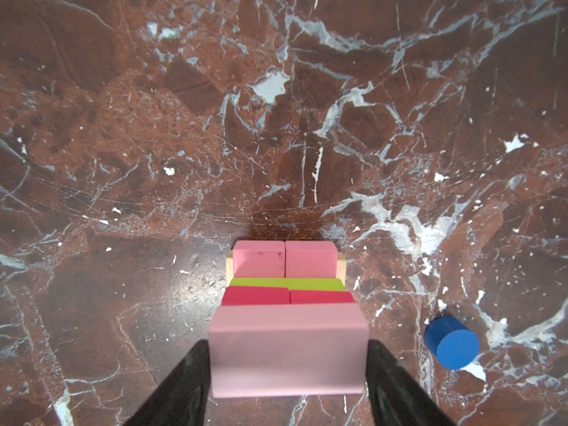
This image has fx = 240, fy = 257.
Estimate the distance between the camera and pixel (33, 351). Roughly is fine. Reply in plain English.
Judging by eye, pixel (33, 351) is 17 cm from the camera.
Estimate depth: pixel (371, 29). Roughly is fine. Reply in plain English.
Relative to the camera, pixel (371, 29) sits at a depth of 14 cm.
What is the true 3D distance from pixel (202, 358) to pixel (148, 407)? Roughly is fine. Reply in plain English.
Taking depth into account, pixel (202, 358) and pixel (148, 407) are 2 cm apart.
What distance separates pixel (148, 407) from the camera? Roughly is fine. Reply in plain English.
Pixel (148, 407) sits 6 cm from the camera.
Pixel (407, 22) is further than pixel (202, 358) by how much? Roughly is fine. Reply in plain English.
With pixel (202, 358) set to zero depth, pixel (407, 22) sits at 5 cm.
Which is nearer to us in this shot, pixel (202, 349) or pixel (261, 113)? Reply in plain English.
Of pixel (202, 349) and pixel (261, 113), the camera is closer to pixel (202, 349).
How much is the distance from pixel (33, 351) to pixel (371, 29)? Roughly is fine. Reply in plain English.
The Euclidean distance from pixel (33, 351) to pixel (371, 29) measures 30 cm.
